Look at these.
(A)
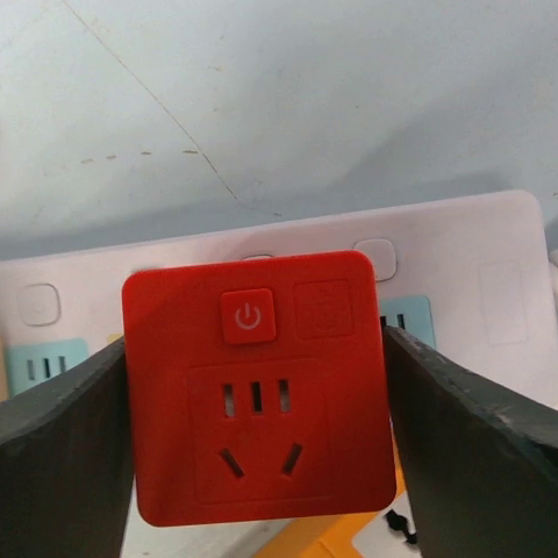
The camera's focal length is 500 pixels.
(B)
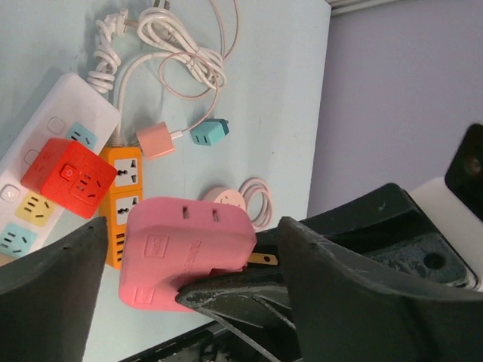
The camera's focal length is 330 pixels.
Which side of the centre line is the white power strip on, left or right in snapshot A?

right

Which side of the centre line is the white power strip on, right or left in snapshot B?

left

